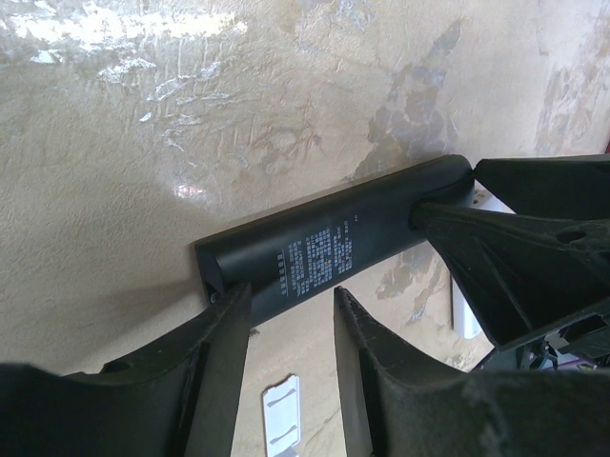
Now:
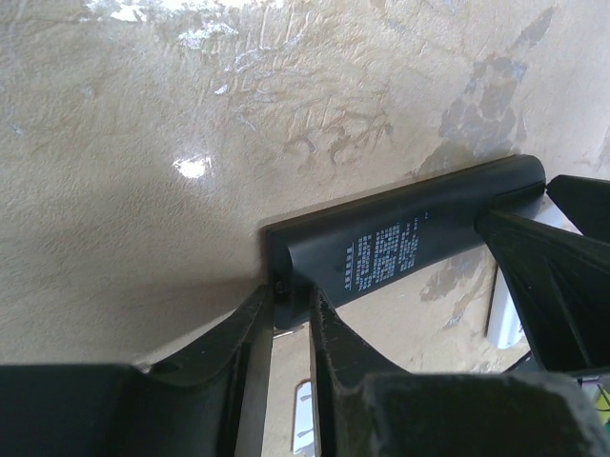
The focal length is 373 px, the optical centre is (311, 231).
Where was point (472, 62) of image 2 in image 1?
[390, 73]
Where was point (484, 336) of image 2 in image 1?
[451, 328]
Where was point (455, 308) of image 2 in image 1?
[415, 304]
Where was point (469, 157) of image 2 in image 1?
[403, 159]
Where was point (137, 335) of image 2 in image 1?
[90, 354]
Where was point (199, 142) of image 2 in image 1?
[130, 166]
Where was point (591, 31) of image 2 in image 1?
[501, 38]
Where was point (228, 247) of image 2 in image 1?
[171, 261]
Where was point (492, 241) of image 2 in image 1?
[428, 232]
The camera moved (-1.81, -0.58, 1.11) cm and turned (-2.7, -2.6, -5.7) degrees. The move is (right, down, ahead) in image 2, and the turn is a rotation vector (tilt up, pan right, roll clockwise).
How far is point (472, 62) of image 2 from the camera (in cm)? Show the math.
Match in image 1: (390, 73)
Lens distortion: small
With the camera's turn undone = (390, 73) rotated by (2.7, 2.6, 5.7) degrees = (427, 60)
Shift in x = 427 - 472 = -45 px
Pixels from centre = 427 - 311 = 116 px
Depth = (focal length * move right - pixels from centre * move ahead) / shift = (373 * (-1.81) - 116 * 1.11) / (-45) = (-675.13 - 128.76) / (-45) = -803.89 / (-45) = 17.9 cm
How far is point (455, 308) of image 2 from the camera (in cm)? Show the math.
Match in image 1: (415, 304)
Lens distortion: small
With the camera's turn undone = (415, 304) rotated by (2.7, 2.6, 5.7) degrees = (425, 298)
Shift in x = 425 - 455 = -30 px
Pixels from centre = 425 - 311 = 114 px
Depth = (focal length * move right - pixels from centre * move ahead) / shift = (373 * (-1.81) - 114 * 1.11) / (-30) = (-675.13 - 126.54) / (-30) = -801.67 / (-30) = 26.7 cm
